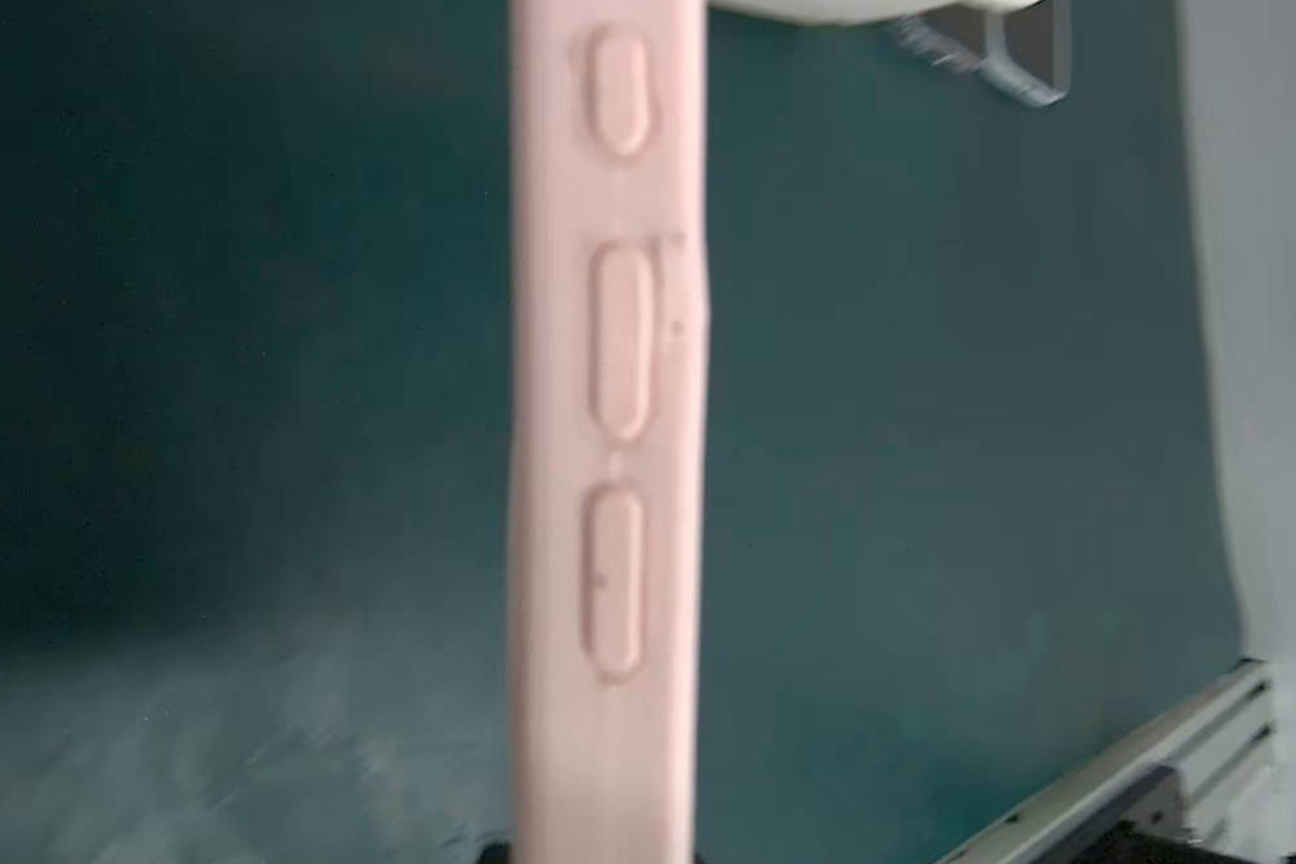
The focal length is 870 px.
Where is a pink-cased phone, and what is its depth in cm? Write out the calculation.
Position in the image: (613, 325)
Endpoints: (515, 435), (703, 435)
Apparent span = 703 - 515 = 188 px
True span ≈ 1.2 cm
Distance from the camera = focal length · true span / apparent span = 870 · 1.2 / 188 = 5.6 cm
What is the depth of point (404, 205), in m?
0.22
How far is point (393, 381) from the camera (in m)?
0.21
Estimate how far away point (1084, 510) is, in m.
0.46
